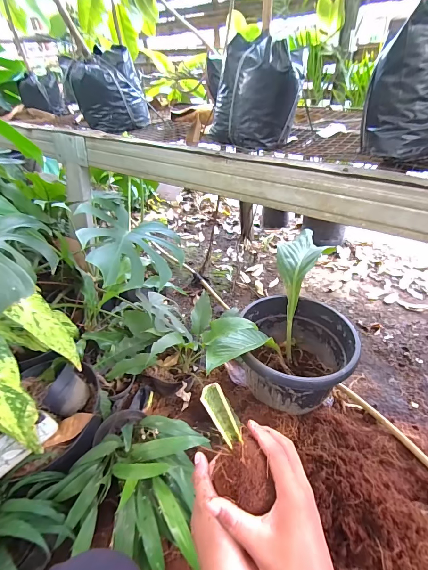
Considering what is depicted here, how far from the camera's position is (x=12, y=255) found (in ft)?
2.035

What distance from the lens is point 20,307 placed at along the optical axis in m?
0.603

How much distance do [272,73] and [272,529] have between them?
727 mm

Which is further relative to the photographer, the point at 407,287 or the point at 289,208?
the point at 407,287

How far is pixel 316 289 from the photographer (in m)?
1.422

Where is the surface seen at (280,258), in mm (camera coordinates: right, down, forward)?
(218, -86, 1011)

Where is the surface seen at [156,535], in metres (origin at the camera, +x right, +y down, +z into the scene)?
(-0.104, 0.457, 0.561)

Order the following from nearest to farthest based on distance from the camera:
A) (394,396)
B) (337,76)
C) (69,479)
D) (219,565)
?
(219,565) → (69,479) → (394,396) → (337,76)

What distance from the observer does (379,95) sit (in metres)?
0.507

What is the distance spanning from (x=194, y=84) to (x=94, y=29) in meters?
0.490

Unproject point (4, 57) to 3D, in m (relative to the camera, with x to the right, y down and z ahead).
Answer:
(-0.986, -1.070, 1.448)

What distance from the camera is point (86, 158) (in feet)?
2.726

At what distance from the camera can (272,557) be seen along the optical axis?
0.924ft

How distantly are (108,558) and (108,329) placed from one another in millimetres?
667

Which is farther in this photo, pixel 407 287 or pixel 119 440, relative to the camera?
pixel 407 287

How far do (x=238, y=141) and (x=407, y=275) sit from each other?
4.032 ft

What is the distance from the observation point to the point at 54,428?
0.708 meters

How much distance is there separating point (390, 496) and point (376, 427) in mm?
232

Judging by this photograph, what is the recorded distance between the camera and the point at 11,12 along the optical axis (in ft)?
3.822

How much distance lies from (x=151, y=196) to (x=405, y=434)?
6.423ft

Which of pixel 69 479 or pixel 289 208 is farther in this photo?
pixel 69 479

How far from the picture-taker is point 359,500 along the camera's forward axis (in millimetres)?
651

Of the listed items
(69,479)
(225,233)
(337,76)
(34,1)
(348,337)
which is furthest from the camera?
(225,233)
